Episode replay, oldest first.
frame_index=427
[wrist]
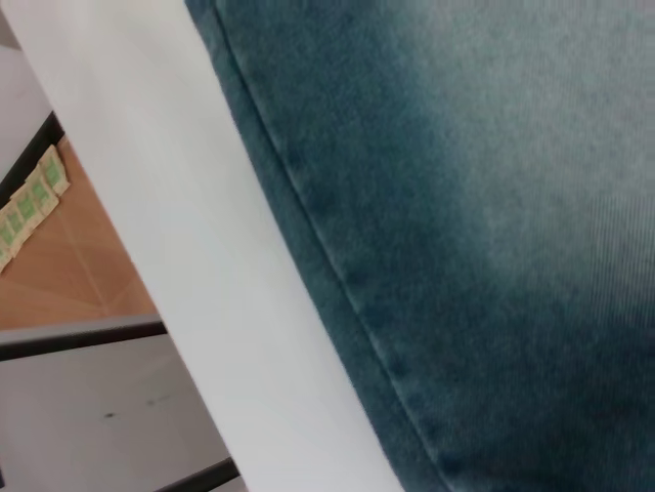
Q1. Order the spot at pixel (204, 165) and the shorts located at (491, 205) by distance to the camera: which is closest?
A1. The shorts located at (491, 205)

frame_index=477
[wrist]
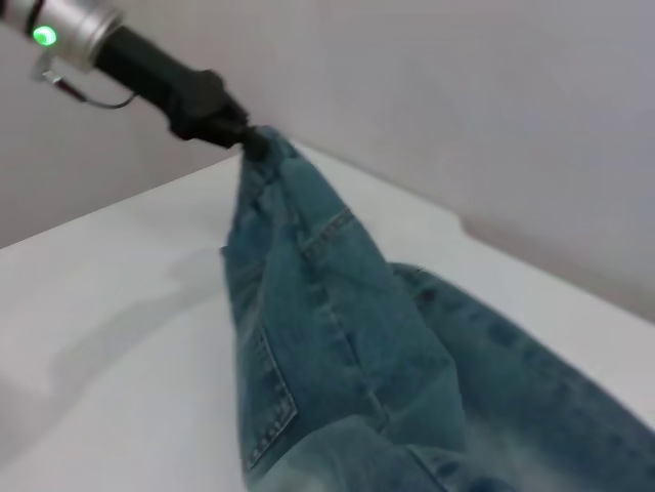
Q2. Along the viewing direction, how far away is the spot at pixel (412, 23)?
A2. 59.9 cm

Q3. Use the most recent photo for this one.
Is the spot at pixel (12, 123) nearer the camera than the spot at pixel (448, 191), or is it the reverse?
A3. The spot at pixel (448, 191)

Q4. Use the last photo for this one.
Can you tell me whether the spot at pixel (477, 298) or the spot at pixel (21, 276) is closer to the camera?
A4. The spot at pixel (477, 298)

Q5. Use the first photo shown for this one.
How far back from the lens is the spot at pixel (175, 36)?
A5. 26.5 cm

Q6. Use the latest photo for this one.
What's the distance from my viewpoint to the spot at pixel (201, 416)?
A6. 49.4 cm

